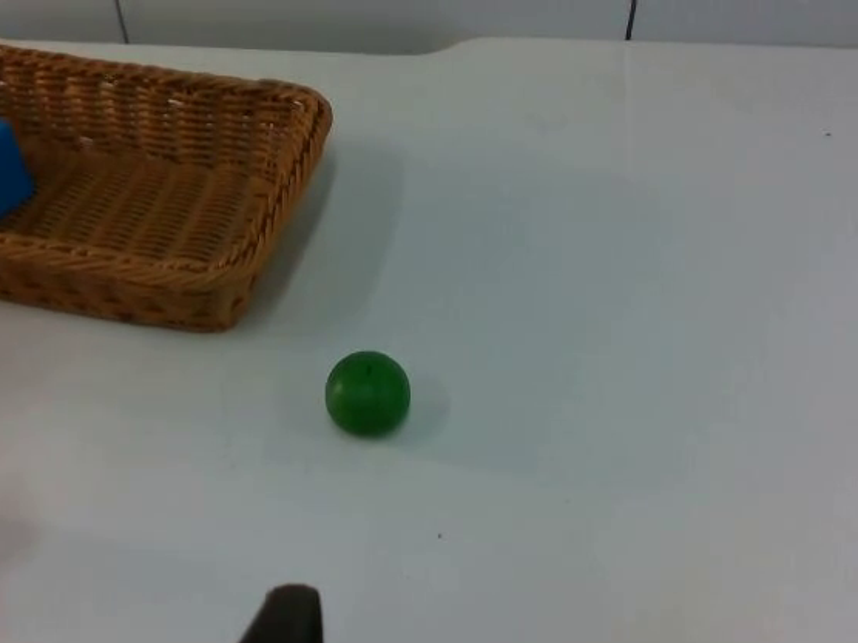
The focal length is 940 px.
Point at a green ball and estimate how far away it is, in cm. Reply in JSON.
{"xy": [369, 393], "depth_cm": 45.6}
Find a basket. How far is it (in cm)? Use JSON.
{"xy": [170, 173], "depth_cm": 61.6}
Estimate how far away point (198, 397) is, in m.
0.503
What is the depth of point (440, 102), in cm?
67.6
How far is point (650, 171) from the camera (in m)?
0.609
